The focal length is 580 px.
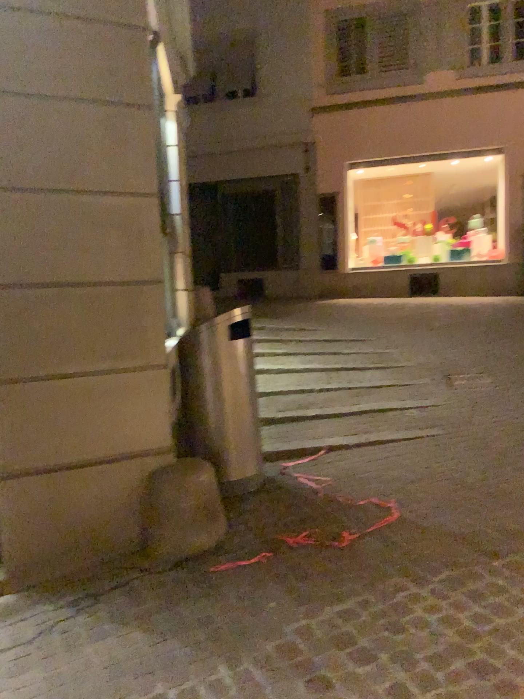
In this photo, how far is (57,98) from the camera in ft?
9.66

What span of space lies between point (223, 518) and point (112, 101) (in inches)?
93.7

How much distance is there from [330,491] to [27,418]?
5.97 feet

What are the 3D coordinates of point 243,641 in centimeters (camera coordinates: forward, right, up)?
(235, -7, -121)

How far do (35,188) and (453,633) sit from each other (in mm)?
2757

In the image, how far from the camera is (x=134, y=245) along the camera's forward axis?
3.16 meters

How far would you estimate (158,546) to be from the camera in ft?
10.3

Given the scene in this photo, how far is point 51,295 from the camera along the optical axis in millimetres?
2990

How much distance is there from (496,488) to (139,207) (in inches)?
102

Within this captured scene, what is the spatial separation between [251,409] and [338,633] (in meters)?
1.65

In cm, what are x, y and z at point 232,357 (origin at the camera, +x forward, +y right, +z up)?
(357, -18, -10)

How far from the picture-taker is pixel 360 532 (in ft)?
10.1

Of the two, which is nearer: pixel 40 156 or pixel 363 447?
pixel 40 156

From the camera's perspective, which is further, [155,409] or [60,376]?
[155,409]

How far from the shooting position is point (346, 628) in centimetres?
234

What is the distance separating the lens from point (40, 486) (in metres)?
3.02

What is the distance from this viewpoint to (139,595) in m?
2.77

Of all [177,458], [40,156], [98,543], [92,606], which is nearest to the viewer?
[92,606]

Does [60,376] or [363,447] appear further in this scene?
[363,447]

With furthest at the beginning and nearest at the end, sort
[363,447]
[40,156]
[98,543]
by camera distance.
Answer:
[363,447] → [98,543] → [40,156]

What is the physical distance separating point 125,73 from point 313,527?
8.65 ft

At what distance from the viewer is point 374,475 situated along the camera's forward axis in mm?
3777

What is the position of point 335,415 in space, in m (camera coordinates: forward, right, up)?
(4.88, 0.63, -0.61)
